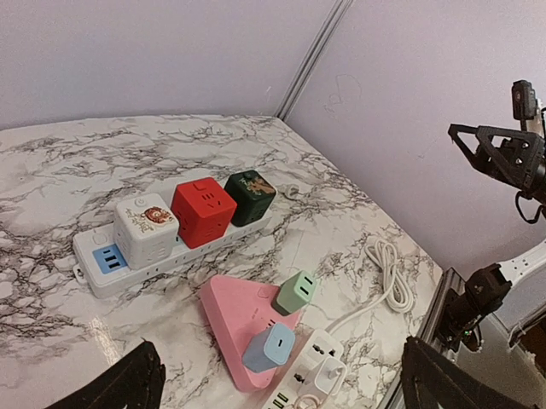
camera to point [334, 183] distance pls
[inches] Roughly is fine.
Approximately 29 inches.
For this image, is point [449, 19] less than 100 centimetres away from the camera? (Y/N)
Y.
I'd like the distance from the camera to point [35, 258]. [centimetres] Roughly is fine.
25 centimetres or so.
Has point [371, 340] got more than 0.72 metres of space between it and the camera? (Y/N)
N.
